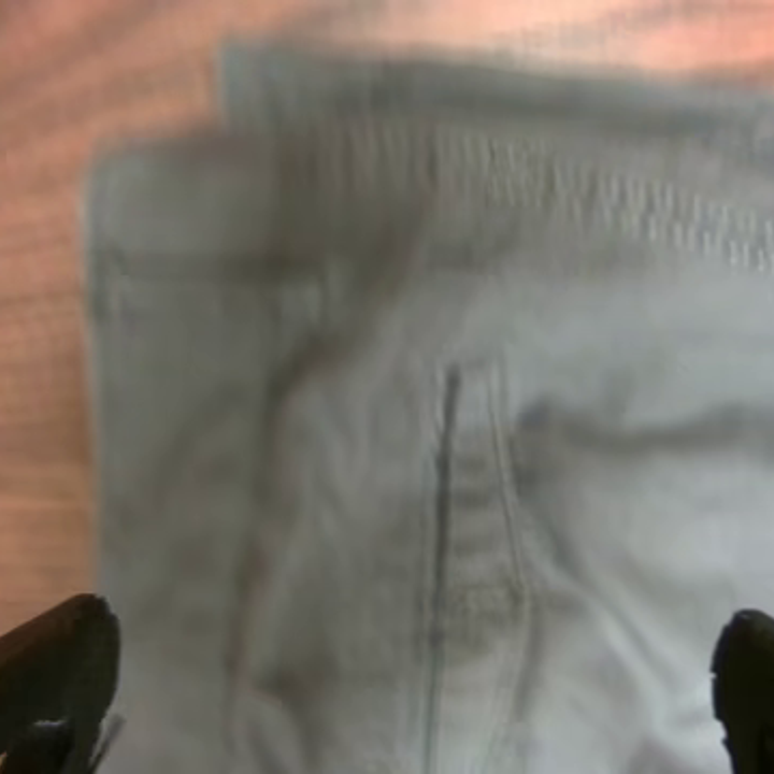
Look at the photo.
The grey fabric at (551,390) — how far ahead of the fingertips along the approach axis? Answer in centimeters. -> ~10.2 centimeters.
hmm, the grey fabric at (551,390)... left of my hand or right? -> Right.
